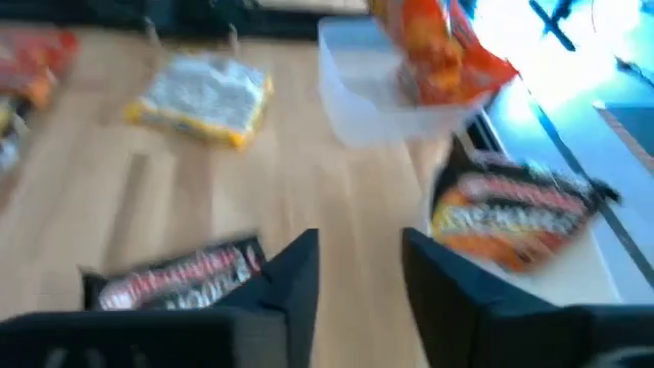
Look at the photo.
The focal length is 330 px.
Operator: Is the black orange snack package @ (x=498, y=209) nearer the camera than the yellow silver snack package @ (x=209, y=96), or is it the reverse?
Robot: The black orange snack package
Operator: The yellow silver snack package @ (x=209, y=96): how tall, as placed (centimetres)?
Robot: 4.1 cm
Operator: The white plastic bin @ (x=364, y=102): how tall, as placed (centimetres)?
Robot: 7.5 cm
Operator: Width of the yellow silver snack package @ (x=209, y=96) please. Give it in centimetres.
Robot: 12.5 cm
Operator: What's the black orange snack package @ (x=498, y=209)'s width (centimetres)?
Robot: 12.5 cm
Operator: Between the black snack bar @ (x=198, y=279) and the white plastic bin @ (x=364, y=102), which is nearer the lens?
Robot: The black snack bar
